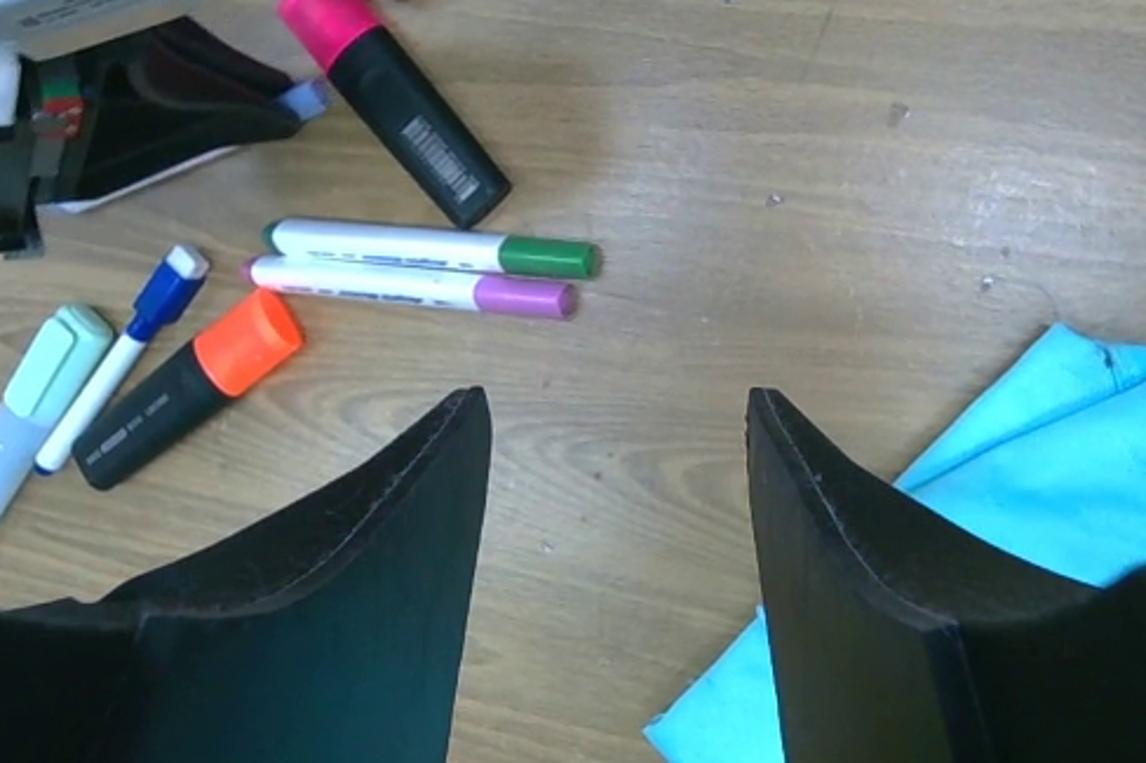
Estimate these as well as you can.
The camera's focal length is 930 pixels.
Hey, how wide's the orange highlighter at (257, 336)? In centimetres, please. 2.6
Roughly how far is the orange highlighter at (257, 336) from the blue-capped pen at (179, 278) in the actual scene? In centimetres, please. 4.2
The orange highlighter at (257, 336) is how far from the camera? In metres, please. 0.324
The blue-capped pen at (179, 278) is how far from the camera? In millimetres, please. 337
